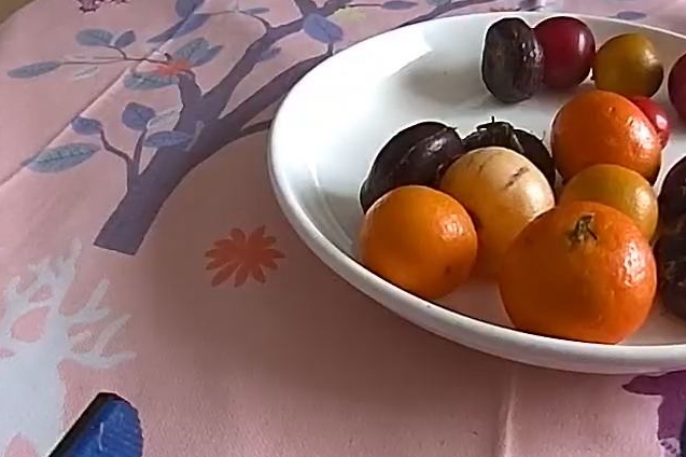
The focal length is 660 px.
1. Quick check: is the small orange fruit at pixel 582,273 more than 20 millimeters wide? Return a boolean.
True
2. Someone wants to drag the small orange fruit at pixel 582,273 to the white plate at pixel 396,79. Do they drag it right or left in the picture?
left
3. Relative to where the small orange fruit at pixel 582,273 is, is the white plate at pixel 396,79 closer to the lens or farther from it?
farther
